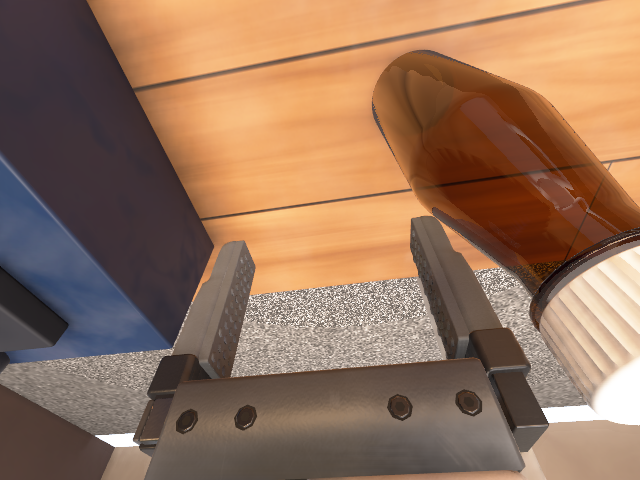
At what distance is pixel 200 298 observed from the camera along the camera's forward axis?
0.10 m

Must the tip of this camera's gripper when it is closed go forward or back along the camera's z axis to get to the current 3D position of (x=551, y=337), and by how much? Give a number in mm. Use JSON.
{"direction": "back", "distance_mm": 72}

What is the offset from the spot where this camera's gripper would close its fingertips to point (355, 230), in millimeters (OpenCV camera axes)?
(27, -10, 127)

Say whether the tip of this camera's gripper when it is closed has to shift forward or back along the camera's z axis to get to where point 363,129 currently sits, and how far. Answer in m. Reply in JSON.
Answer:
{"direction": "forward", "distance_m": 0.072}

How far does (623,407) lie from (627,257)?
0.03m

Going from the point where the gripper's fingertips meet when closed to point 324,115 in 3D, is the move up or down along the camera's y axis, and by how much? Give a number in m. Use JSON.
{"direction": "up", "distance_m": 0.082}

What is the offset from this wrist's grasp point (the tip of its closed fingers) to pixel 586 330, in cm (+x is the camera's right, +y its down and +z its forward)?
(4.1, 1.4, -8.0)

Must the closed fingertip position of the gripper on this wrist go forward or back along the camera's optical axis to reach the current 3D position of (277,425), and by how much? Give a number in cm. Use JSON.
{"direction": "back", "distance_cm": 7.0}

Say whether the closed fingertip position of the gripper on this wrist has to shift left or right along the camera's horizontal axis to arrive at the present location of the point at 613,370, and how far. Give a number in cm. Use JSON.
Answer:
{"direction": "right", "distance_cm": 4.1}

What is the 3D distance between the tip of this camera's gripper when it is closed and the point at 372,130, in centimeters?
10.9

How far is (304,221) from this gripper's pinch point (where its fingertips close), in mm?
123

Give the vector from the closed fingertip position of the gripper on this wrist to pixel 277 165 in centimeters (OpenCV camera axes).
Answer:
(-3.4, -5.5, 8.9)

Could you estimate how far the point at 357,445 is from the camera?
0.06m

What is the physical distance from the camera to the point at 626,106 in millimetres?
192

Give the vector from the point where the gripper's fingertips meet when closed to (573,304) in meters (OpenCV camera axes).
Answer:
(0.042, 0.010, -0.076)

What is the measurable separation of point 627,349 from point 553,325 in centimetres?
1.3

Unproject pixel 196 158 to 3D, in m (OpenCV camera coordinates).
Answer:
(-0.088, -0.058, 0.216)

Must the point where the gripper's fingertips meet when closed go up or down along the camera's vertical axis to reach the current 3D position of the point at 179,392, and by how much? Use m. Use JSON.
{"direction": "down", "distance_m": 0.033}

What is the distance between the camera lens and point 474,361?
0.209 ft
